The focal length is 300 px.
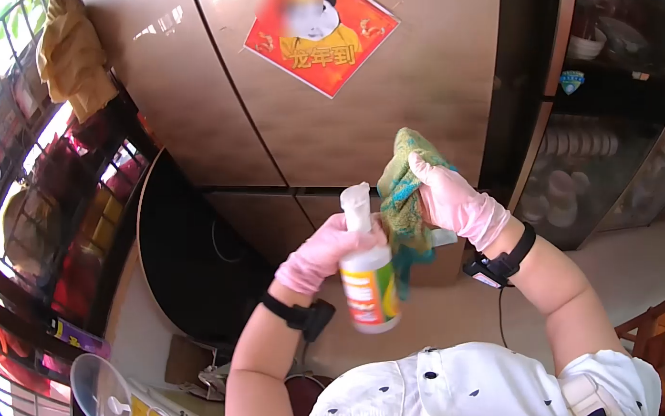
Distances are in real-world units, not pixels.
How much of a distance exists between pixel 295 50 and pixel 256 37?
0.259 ft

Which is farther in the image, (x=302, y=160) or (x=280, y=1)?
(x=302, y=160)

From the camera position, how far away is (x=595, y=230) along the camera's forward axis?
43.11 inches

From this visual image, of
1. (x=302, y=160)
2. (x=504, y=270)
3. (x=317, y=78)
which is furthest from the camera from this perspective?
(x=302, y=160)

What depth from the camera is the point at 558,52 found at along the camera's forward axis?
0.447 metres

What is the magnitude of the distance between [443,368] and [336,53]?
48.8cm

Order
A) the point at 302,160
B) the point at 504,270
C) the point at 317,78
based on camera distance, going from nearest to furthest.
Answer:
the point at 504,270
the point at 317,78
the point at 302,160

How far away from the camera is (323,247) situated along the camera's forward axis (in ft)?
1.244

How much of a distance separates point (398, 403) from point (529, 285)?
23.1cm

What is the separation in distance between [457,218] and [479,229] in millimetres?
30

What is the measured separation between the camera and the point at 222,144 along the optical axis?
712mm

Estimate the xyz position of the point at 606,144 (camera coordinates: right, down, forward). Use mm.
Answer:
(995, -217, 713)

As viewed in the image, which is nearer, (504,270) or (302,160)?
(504,270)

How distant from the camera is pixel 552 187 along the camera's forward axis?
39.56 inches

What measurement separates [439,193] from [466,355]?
197mm

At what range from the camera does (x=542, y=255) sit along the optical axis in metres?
0.298

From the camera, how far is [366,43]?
42.5 centimetres

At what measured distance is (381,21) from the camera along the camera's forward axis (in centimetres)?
38.6

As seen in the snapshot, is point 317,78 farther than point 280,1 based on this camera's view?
Yes

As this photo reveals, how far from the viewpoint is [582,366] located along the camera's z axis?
0.166 metres

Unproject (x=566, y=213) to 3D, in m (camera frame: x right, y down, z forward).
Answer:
(1.101, 0.054, 1.080)

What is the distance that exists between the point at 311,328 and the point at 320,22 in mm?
487

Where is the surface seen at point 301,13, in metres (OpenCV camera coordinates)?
(-0.064, -0.307, 0.399)
